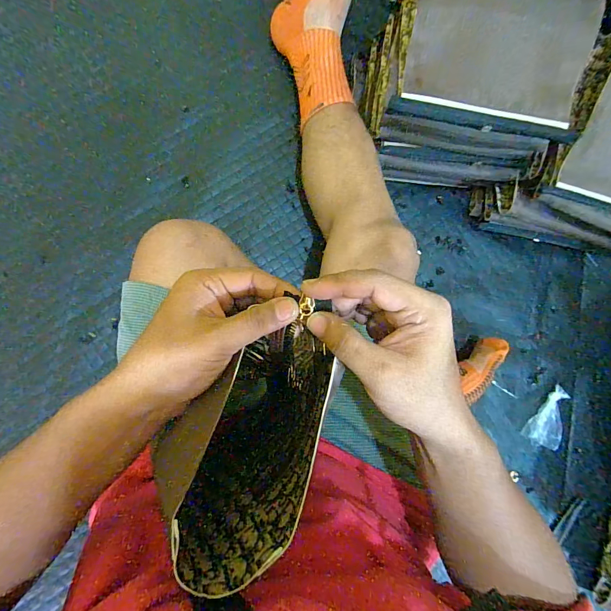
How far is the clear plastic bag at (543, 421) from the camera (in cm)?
60.5
